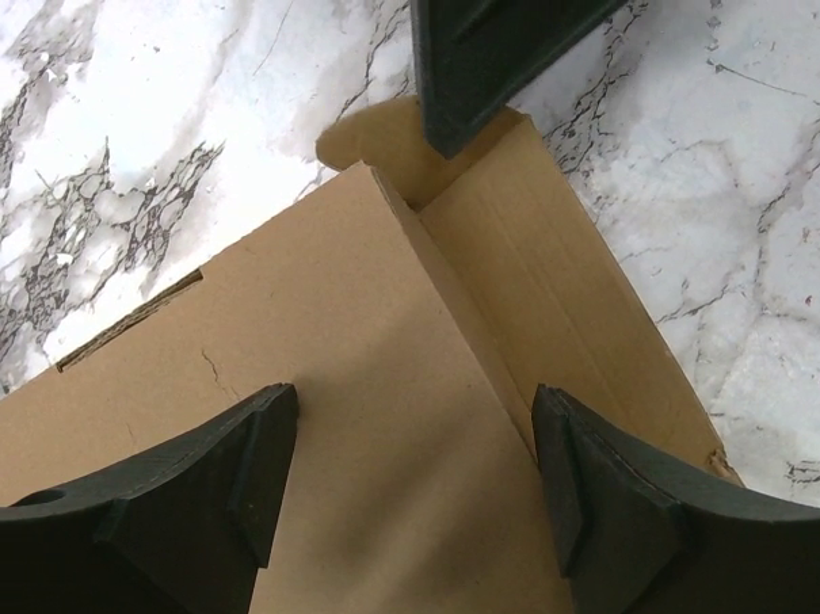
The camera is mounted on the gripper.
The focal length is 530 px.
Measured at the fingertips, my distance to the cardboard at (414, 541) is 3.9 centimetres.
